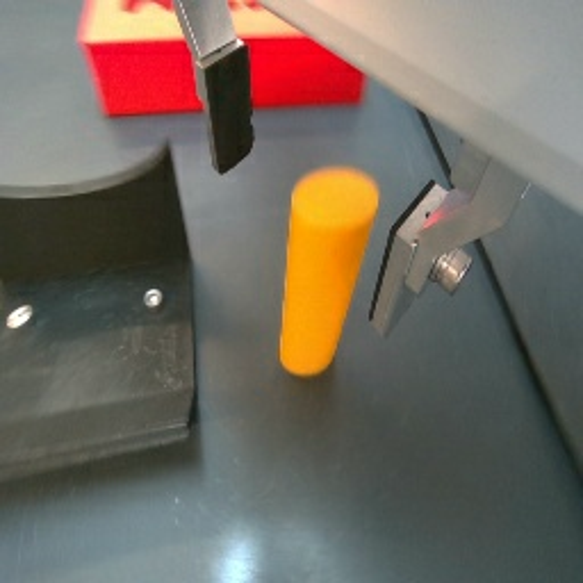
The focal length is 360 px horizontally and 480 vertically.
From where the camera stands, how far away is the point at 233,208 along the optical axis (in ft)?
0.87

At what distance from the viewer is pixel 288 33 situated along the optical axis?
28.2 cm

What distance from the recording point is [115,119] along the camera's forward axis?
30.1 cm

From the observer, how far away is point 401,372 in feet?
0.72

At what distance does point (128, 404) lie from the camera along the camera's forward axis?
0.19 meters

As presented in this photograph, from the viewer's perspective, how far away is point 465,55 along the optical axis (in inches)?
2.41

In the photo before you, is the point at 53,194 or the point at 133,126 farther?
the point at 133,126

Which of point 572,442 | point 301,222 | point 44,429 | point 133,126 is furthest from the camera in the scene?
point 133,126

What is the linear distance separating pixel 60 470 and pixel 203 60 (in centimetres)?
16.8

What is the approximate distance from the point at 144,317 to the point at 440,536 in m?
0.19

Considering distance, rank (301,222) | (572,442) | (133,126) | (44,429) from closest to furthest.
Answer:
(301,222)
(44,429)
(572,442)
(133,126)

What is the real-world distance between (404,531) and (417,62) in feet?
0.57

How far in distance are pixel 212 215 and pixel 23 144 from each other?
16.4 cm

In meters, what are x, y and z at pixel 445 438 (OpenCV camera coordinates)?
(0.092, 0.063, 0.202)

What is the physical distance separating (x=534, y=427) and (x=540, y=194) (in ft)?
0.38

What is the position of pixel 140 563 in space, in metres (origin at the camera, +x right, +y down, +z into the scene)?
(-0.069, 0.097, 0.168)

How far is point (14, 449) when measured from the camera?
154mm

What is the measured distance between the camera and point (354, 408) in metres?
0.21

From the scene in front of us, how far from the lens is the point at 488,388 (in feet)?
0.71

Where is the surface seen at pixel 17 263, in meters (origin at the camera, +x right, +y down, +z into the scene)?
(-0.160, -0.013, 0.210)

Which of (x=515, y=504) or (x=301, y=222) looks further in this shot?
(x=515, y=504)

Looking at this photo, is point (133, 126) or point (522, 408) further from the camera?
point (133, 126)

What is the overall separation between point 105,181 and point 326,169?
0.17 m
